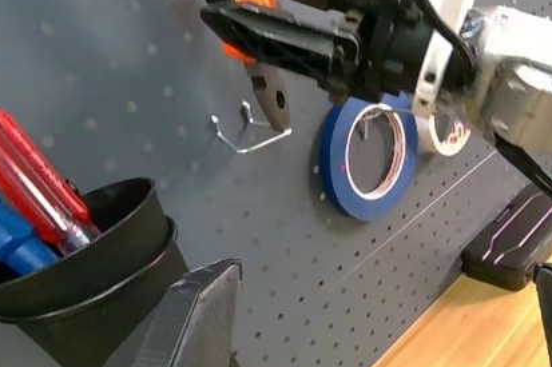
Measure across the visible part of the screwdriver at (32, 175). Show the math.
Physical size ≈ 2.4 cm
Endpoints: (7, 197), (48, 163)
Apparent size = √((48 - 7)² + (197 - 163)²) = 53 px
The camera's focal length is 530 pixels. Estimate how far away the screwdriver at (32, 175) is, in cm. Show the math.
Depth = focal length · physical size / apparent size = 530 · 2.4 / 53 = 24.0 cm
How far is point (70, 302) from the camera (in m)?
0.20
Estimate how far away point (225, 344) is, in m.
0.11
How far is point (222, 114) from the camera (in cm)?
34.3
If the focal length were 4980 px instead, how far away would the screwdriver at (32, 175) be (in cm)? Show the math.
Depth = focal length · physical size / apparent size = 4980 · 2.4 / 53 = 225.5 cm
